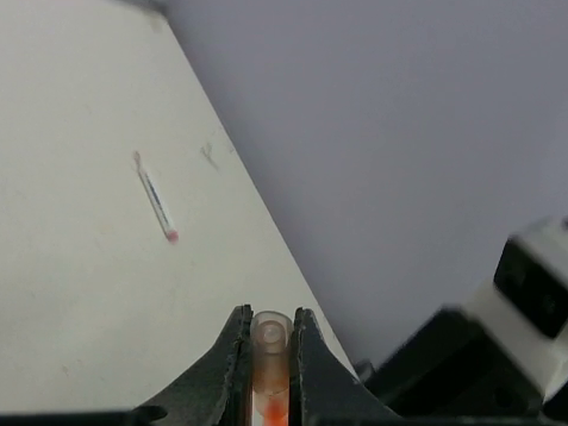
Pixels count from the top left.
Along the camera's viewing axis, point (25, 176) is 42.1 centimetres out.
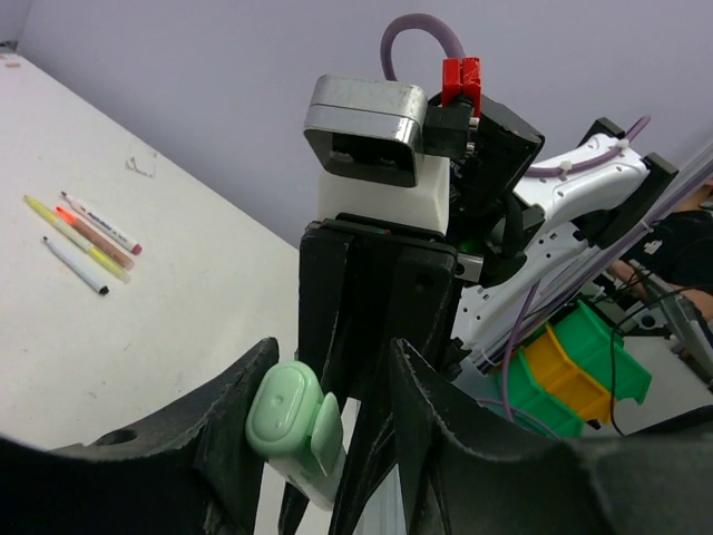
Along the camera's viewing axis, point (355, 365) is 20.5 centimetres out.
